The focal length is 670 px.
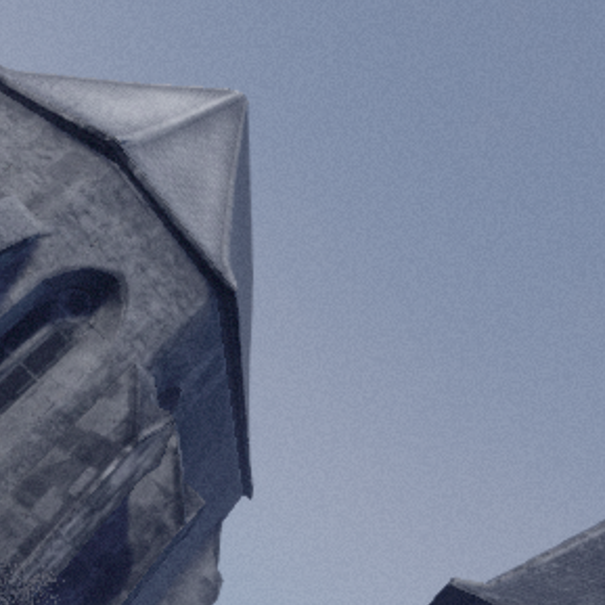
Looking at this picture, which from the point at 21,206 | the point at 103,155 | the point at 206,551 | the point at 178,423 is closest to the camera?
the point at 21,206

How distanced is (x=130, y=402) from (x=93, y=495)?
134 cm

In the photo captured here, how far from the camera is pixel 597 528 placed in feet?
48.6

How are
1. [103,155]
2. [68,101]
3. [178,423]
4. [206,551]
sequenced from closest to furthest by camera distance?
1. [103,155]
2. [68,101]
3. [178,423]
4. [206,551]

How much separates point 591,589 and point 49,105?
12.7m

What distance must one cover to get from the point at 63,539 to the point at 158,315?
3.30 m

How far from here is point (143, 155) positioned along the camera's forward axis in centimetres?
1032

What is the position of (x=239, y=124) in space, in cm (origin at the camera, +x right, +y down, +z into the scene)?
(-124, -369, 1391)

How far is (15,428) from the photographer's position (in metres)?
9.06

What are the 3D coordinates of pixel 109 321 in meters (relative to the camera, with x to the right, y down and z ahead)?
(-2.71, 0.25, 9.85)

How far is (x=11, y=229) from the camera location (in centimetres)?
857

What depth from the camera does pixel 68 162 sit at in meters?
9.57

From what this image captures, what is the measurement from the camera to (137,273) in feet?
32.5

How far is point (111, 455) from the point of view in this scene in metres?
8.81

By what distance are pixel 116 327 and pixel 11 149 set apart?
283 centimetres

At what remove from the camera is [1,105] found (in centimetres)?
996

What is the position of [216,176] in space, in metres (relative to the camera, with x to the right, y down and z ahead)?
(-1.50, -2.29, 12.24)

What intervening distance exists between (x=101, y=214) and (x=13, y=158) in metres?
1.40

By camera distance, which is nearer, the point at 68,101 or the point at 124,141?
the point at 124,141

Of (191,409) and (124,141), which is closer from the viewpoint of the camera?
(124,141)

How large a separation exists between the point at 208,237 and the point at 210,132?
2.61 metres

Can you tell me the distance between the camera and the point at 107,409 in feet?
30.9
